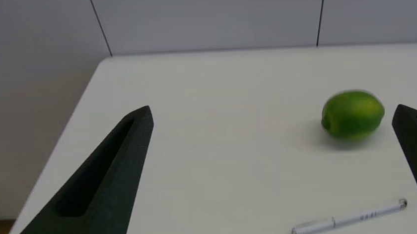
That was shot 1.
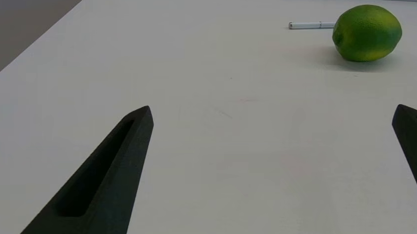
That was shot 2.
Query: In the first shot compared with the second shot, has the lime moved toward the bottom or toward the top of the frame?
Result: toward the bottom
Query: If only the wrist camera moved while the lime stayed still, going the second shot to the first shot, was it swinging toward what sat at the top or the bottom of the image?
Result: the top
